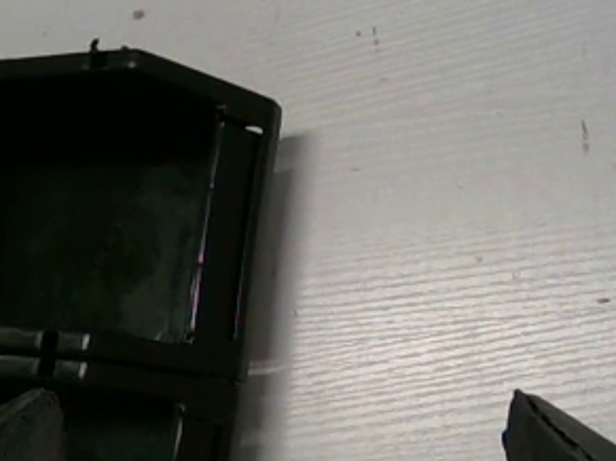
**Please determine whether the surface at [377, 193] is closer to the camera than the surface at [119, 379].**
No.

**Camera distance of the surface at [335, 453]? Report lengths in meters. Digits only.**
0.336

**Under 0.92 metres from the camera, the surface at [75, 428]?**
Yes.

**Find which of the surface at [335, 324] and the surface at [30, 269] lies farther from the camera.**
surface at [30, 269]

